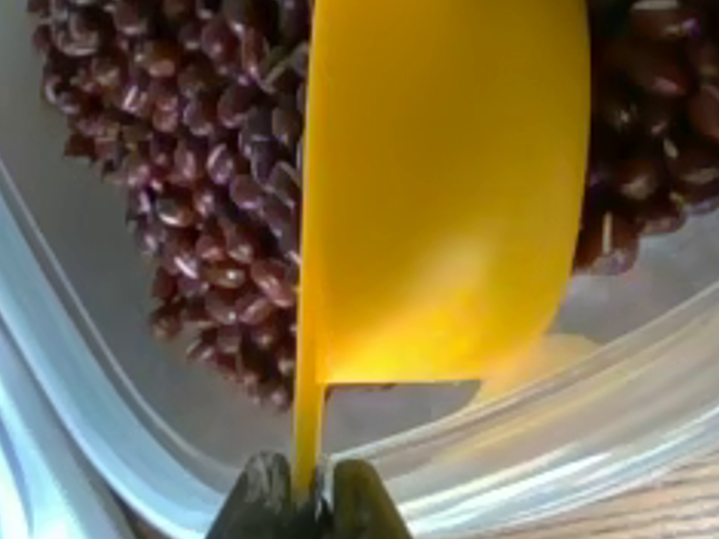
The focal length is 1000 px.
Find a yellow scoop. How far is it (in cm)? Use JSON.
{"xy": [451, 68], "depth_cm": 9.8}
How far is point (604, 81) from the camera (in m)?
0.115
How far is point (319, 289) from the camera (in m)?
0.096
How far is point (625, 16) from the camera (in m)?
0.111
